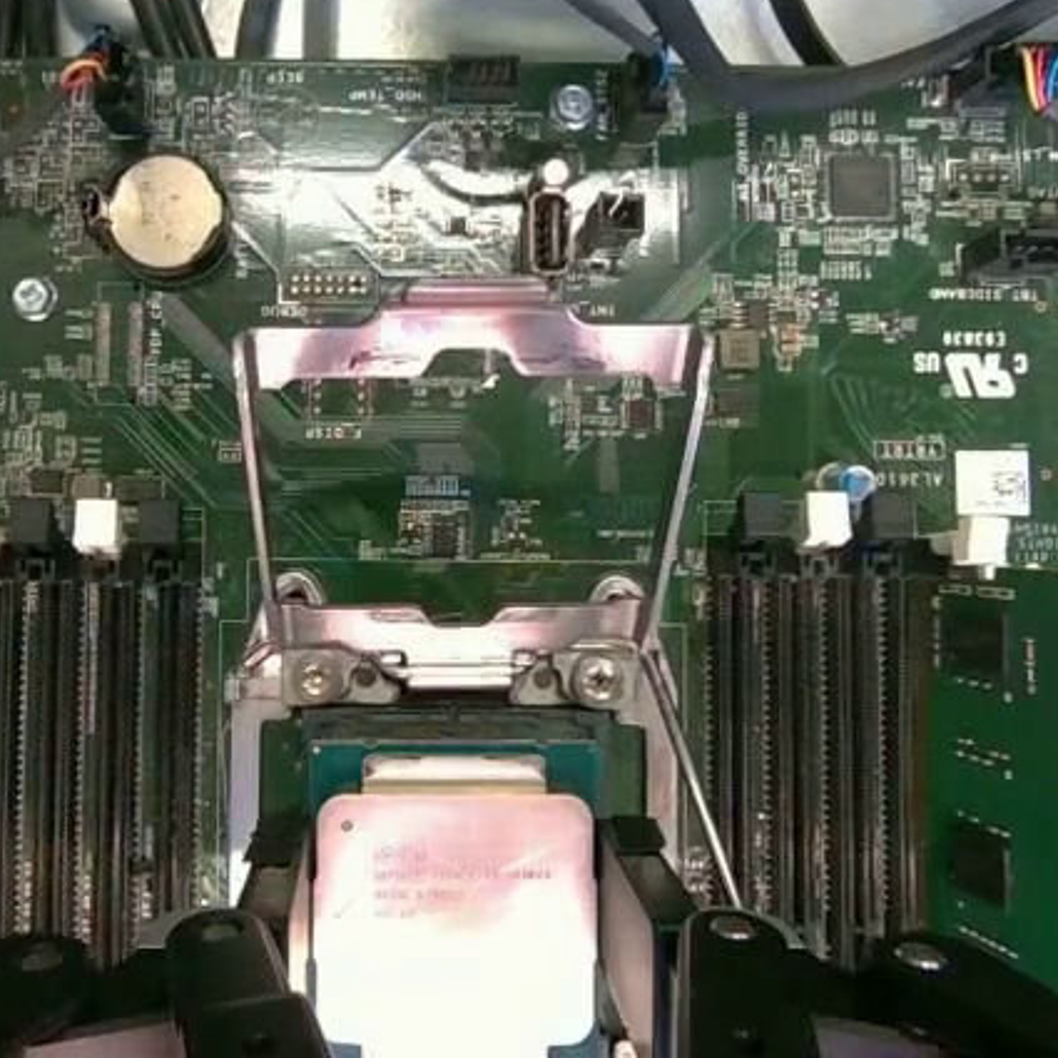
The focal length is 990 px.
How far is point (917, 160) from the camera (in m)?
0.176
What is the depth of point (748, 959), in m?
0.103
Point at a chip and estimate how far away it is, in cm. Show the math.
Position in the image: (857, 175)
Edge pixels: (830, 186), (894, 186)
Size in pixels = 894 − 830 = 64 px
Physical size ≈ 1.2 cm
Depth = focal length × physical size ÷ size in pixels = 990 × 1.2 ÷ 64 = 18.6 cm
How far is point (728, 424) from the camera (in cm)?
17.2
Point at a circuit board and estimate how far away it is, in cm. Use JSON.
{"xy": [852, 267], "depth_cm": 17.4}
